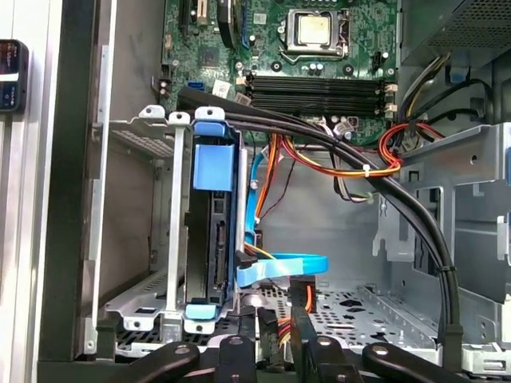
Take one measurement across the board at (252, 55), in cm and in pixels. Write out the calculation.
True size: about 24.4 cm
Edge pixels: (162, 55), (396, 55)
Size in the image = 396 - 162 = 234 px
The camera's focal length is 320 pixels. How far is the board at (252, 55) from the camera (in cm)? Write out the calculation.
Depth = focal length * true size / size in the image = 320 * 24.4 / 234 = 33.4 cm
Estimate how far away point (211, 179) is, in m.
0.182
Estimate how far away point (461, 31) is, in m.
0.271
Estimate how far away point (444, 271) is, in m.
0.199
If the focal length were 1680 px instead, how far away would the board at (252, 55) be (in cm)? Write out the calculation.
Depth = focal length * true size / size in the image = 1680 * 24.4 / 234 = 175.2 cm
